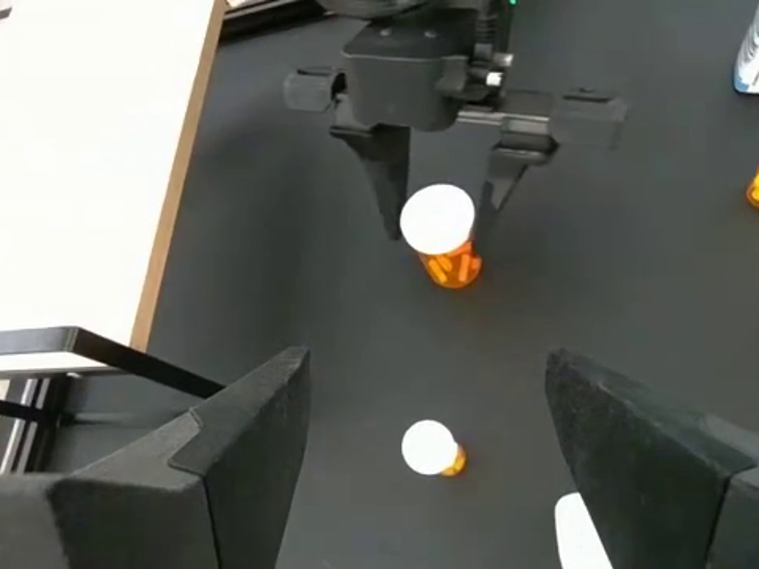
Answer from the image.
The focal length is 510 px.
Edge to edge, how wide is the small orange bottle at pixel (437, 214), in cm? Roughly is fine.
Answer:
about 4 cm
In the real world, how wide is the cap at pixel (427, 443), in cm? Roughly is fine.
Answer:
about 3 cm
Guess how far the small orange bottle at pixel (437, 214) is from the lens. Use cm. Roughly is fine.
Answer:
about 31 cm
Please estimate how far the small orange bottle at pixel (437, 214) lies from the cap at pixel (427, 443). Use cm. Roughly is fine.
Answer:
about 13 cm
